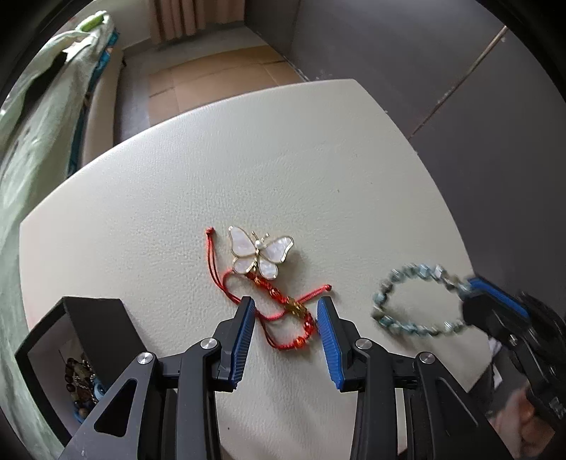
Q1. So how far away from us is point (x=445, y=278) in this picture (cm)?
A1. From the lens, point (x=445, y=278) is about 9.3 centimetres away.

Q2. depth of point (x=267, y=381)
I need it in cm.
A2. Point (x=267, y=381) appears at a camera distance of 11.6 centimetres.

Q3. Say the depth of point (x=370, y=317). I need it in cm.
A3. Point (x=370, y=317) is at a depth of 13.1 centimetres.

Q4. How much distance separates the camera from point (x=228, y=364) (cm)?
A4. Relative to the camera, point (x=228, y=364) sits at a depth of 6.7 centimetres.

